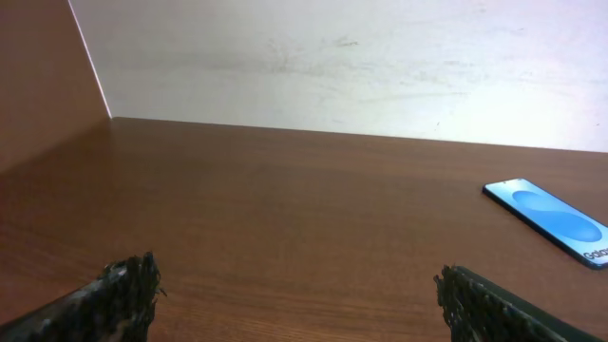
The image puts the spot at pixel (102, 89) at a depth of 66.7cm.
The spot at pixel (207, 54) has a depth from the camera of 59.0cm.
Out of the spot at pixel (467, 168) and the spot at pixel (252, 275), closest to the camera is the spot at pixel (252, 275).
Relative to the camera, the spot at pixel (28, 282) sits at a depth of 30.1cm.
The spot at pixel (150, 295) lies at roughly 9.2cm from the camera.
The spot at pixel (298, 122) lies at a distance from the spot at pixel (102, 89) of about 43.9cm.
